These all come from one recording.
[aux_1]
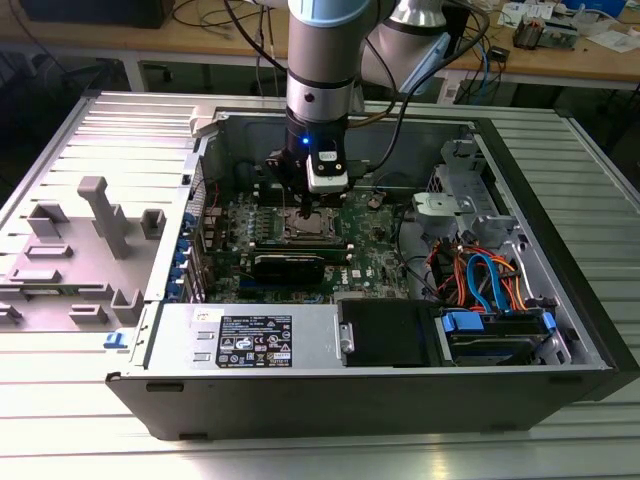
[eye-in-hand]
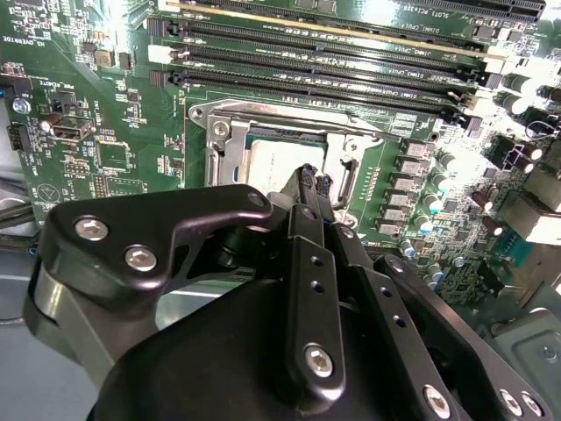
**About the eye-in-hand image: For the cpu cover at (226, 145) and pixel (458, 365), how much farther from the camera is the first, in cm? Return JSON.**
{"result_cm": 8.5}

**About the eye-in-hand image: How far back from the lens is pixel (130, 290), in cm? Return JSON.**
{"result_cm": 6.7}

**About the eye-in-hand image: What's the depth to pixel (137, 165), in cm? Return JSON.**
{"result_cm": 19.1}

